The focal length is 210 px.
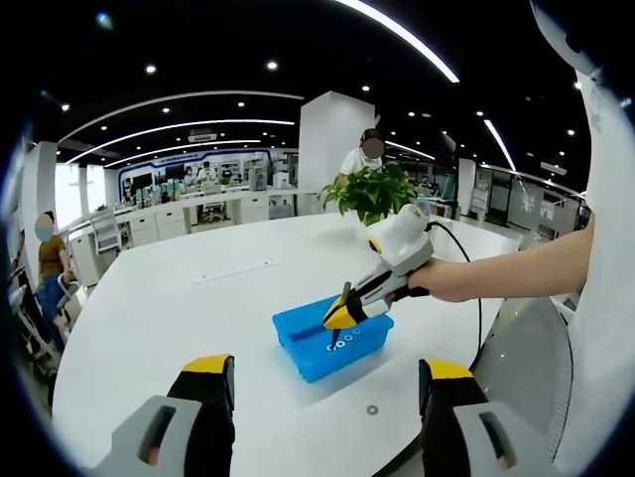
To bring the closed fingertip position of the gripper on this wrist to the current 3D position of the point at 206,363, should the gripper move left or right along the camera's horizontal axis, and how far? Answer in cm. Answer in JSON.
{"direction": "left", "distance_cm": 6.7}

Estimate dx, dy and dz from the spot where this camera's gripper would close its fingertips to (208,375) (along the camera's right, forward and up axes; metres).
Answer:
(-0.060, -0.041, 0.004)

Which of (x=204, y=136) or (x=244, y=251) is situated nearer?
(x=244, y=251)

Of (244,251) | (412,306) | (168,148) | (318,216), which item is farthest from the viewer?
(168,148)

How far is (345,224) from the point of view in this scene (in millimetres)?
1148

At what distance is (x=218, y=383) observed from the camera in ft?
0.23

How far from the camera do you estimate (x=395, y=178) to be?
75.6 centimetres

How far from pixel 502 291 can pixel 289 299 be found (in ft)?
1.36

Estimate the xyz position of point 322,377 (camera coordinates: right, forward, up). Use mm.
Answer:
(-11, 273, -175)

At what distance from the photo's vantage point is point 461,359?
0.952ft

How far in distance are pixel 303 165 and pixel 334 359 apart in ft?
12.23

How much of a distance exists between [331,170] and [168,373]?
10.411ft

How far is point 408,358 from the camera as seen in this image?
1.013 ft

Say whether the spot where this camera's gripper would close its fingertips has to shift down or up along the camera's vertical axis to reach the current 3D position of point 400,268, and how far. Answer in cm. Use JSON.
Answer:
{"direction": "up", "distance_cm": 4.5}

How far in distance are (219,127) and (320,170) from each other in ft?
12.14

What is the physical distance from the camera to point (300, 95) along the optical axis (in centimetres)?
301.0

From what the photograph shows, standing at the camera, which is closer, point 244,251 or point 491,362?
point 491,362

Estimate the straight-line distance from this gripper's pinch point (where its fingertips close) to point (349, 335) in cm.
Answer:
25.7

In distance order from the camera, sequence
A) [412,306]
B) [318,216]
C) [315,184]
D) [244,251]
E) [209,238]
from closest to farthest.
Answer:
[412,306] < [244,251] < [209,238] < [318,216] < [315,184]

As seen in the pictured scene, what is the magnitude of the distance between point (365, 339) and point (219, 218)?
5.04 m

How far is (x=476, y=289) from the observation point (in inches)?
8.39

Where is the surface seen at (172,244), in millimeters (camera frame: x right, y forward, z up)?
(-735, 770, 61)

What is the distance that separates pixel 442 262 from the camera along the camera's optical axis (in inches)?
9.63

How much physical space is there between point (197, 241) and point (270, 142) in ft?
18.56

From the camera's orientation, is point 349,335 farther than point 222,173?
No

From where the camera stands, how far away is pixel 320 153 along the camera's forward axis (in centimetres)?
298.8

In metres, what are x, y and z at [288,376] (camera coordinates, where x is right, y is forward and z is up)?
(-0.063, 0.273, -0.176)
